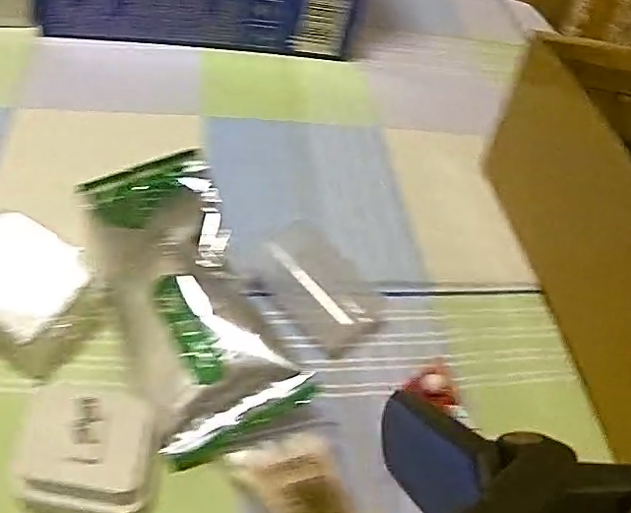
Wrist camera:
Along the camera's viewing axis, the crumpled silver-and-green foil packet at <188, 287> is 15.0 inches out.
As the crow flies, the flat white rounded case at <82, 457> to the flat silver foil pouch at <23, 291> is 4.1 inches.
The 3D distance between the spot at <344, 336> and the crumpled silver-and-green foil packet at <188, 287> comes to 4.0 inches.
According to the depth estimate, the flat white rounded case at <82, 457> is 12.1 inches from the camera.
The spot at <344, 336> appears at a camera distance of 16.9 inches.
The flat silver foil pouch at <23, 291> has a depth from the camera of 14.4 inches.
